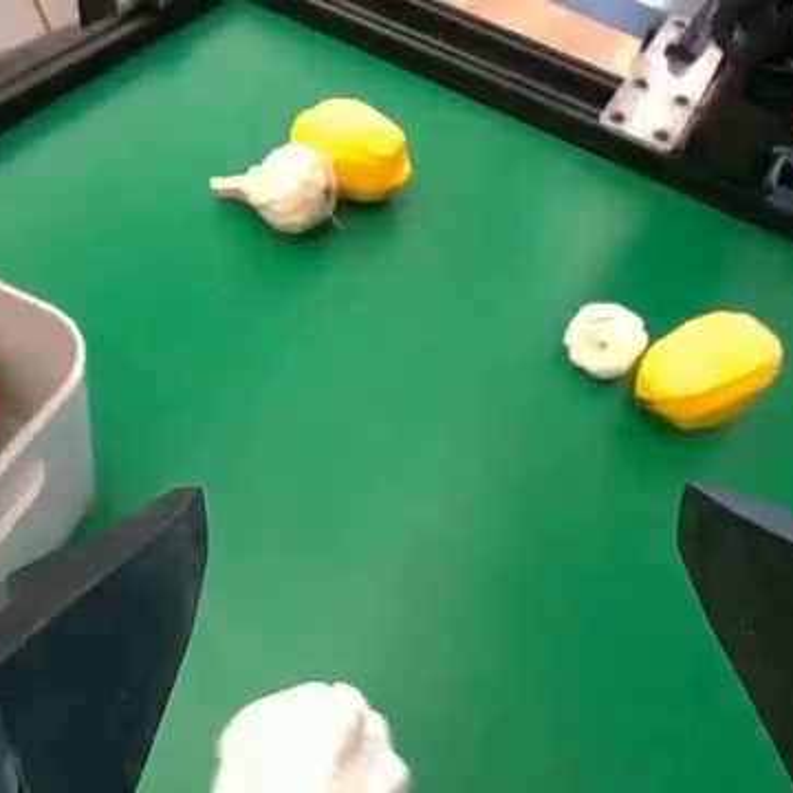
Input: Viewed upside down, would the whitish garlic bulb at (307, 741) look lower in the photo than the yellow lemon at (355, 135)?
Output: No
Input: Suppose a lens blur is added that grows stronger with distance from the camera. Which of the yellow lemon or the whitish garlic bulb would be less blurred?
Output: The whitish garlic bulb
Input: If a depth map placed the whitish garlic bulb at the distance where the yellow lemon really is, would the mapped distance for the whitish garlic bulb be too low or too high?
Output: Too high
